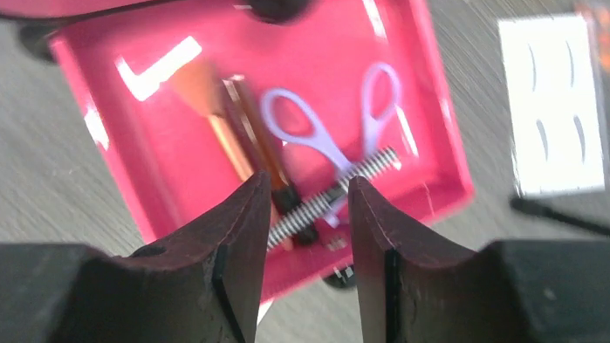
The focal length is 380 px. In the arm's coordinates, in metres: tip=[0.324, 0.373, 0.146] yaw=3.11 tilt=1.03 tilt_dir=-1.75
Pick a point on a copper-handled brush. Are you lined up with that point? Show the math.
Copper-handled brush: at (228, 132)
Spot straight below the gripper: (284, 186)
Offset right in the picture ≈ -0.031 m
Offset up in the picture ≈ 0.027 m
Picture right, in the arm's axes = (cos(yaw), sin(yaw)) = (cos(3.11), sin(3.11)) = (-1.000, 0.032)
Picture up, in the arm's axes = (-sin(yaw), cos(yaw)) = (-0.032, -1.000)
Move = offset right × picture right + offset up × picture up = -0.031 × (-1.000, 0.032) + 0.027 × (-0.032, -1.000) = (0.030, -0.028) m
New position = tip + move = (0.324, 0.373) + (0.030, -0.028) = (0.354, 0.345) m
Distance to move = √(0.030² + (-0.028)²) = 0.041 m
Lined up (within 0.02 m)? 0.041 ≥ 0.02, so no
